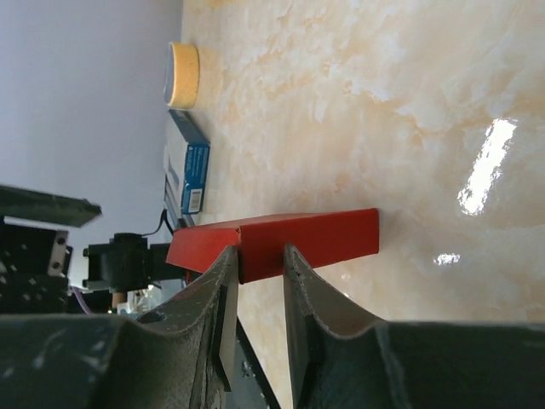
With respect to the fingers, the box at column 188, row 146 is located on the left.
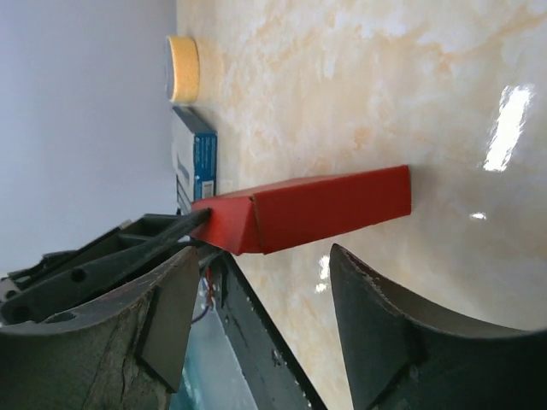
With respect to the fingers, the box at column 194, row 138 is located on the left.
